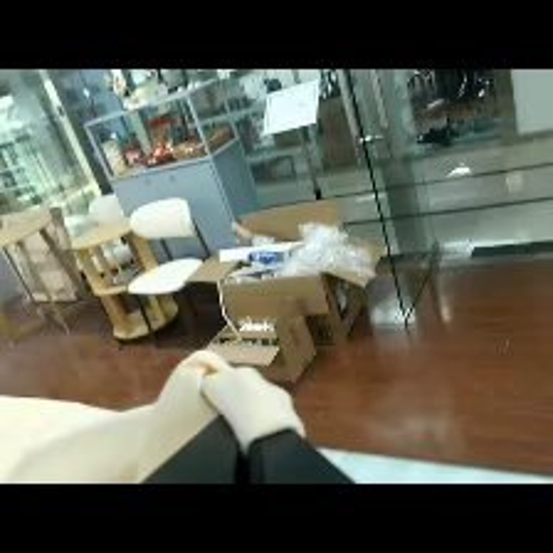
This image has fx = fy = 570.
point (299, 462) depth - 14 centimeters
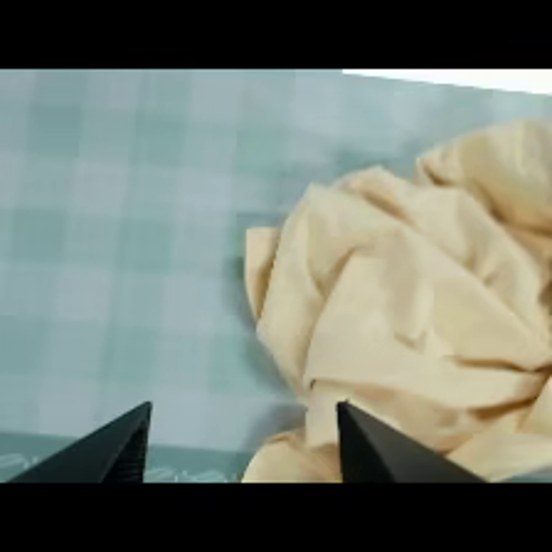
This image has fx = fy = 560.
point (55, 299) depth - 42 centimeters
